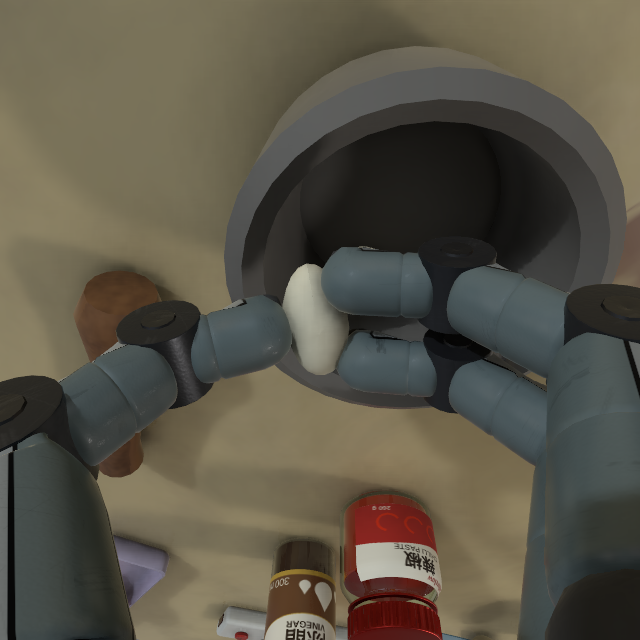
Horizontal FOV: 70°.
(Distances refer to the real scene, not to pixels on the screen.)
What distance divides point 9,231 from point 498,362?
231mm

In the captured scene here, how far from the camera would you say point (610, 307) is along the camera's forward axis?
7.3 centimetres

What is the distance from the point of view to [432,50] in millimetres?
135

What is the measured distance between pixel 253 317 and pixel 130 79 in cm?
13.3

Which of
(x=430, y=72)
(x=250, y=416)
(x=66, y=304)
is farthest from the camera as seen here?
(x=250, y=416)

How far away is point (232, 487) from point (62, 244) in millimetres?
220

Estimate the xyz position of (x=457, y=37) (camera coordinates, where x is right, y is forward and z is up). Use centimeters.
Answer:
(5.0, 16.7, 10.2)

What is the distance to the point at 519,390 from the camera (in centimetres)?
9.3

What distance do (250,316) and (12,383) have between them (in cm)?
4.7

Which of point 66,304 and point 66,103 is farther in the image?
point 66,304

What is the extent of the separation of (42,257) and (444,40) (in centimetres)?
20.8

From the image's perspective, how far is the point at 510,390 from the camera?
0.309ft

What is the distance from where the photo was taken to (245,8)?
0.535 ft

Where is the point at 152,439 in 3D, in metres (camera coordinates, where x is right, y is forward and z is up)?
(-0.117, 0.322, -0.084)

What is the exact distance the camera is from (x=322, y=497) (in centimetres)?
36.1

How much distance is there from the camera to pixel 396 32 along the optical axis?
0.166 meters

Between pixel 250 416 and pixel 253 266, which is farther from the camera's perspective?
pixel 250 416

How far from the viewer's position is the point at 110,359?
0.091 meters

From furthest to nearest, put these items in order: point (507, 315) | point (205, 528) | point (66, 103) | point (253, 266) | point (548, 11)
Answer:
point (205, 528)
point (66, 103)
point (548, 11)
point (253, 266)
point (507, 315)

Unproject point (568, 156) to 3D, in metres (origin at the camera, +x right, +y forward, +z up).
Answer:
(0.062, 0.115, 0.041)

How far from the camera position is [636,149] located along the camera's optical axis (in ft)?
0.620

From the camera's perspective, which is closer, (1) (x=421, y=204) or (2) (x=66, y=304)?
(1) (x=421, y=204)

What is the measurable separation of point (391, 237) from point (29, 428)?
0.153 metres
